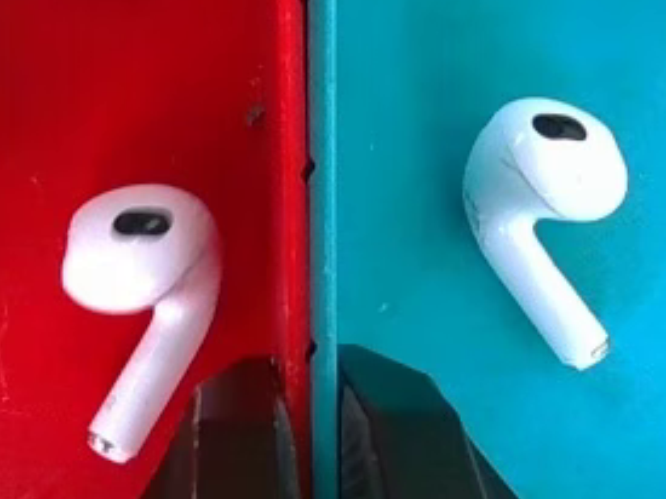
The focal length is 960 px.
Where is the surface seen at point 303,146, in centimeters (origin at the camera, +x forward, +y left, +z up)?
(10.2, 0.3, 1.1)

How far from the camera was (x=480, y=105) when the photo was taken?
0.13 metres

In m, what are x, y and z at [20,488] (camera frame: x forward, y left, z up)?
(0.123, 0.042, -0.032)

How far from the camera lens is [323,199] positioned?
101 mm

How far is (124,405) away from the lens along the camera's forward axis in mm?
113

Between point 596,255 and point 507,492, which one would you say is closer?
point 507,492

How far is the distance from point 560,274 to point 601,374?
0.02 m

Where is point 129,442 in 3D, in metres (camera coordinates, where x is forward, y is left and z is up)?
(0.113, 0.025, -0.023)

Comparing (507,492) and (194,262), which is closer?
(507,492)

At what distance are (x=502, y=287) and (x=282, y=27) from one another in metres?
0.05

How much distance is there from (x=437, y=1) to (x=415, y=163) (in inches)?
0.83

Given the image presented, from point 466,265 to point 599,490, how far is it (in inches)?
1.44

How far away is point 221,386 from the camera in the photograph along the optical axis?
3.27 inches

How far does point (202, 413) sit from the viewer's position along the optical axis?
0.256 feet

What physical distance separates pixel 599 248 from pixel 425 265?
0.03m

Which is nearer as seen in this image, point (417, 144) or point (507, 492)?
point (507, 492)

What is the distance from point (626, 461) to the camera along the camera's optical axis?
13.2 cm

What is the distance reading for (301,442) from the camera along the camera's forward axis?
0.09 m

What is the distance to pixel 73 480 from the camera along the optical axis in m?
0.12

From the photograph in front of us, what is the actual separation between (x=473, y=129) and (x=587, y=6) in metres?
0.02

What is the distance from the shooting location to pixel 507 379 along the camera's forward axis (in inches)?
4.97
